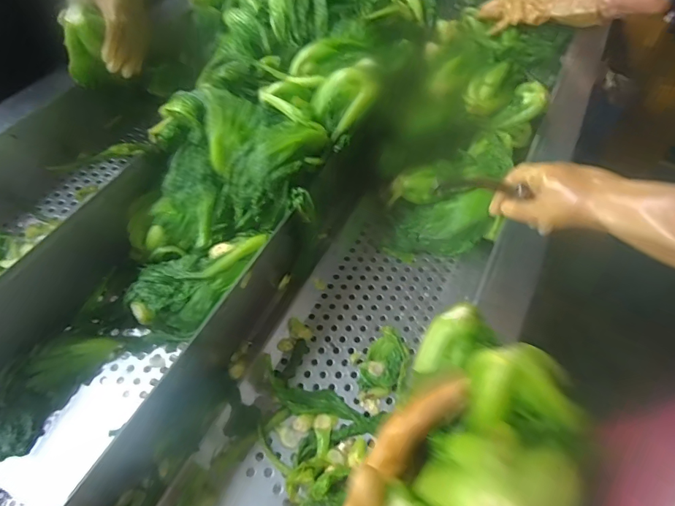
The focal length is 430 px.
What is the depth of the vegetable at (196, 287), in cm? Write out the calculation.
Opposite edges: (265, 233), (180, 340)
Actual size ≈ 19.8 cm
Size in the image = √((265 - 180)² + (340 - 233)²) = 137 px
Depth = focal length · actual size / size in the image = 430 · 19.8 / 137 = 62.1 cm
